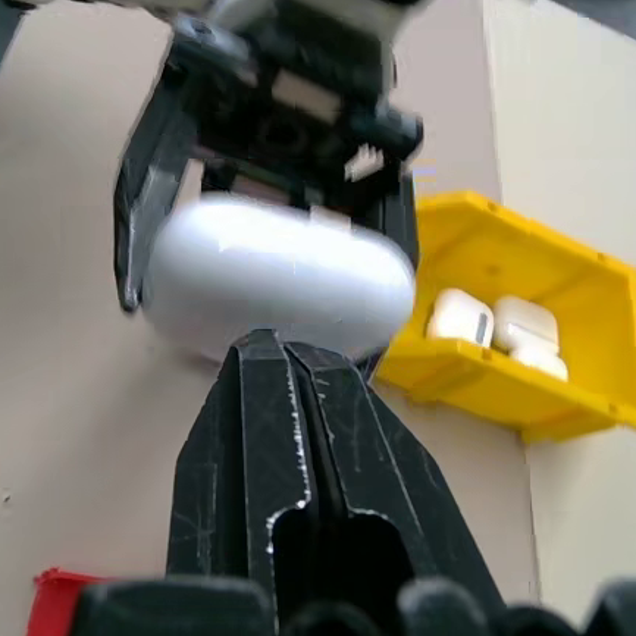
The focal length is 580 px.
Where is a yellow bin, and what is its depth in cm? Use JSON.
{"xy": [485, 250], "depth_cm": 36.6}
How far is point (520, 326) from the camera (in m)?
0.380
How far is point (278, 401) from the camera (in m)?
0.068
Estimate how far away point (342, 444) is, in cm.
6.4
